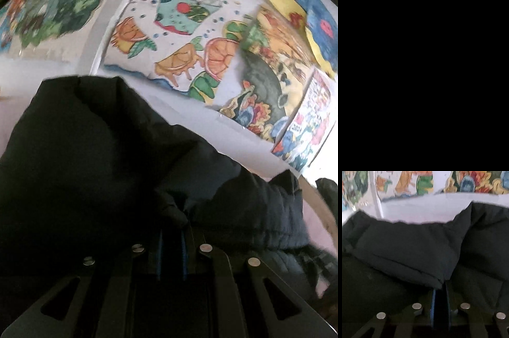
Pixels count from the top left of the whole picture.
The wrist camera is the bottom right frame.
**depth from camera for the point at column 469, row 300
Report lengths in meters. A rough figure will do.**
Approx. 0.10 meters.

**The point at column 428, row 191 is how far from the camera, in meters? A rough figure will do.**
Approx. 0.36 meters.

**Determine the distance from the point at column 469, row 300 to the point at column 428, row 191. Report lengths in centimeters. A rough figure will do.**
Approx. 37 centimeters.

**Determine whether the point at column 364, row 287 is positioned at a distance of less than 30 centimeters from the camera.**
Yes.

